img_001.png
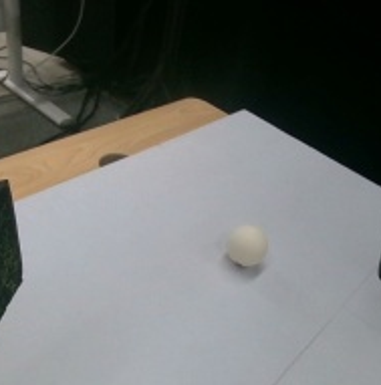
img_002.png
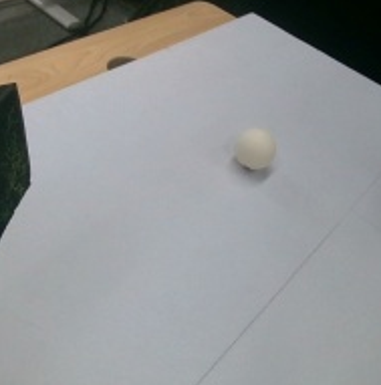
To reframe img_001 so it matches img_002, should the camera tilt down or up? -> Down
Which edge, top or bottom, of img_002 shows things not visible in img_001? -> Bottom
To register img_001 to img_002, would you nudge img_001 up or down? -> Up
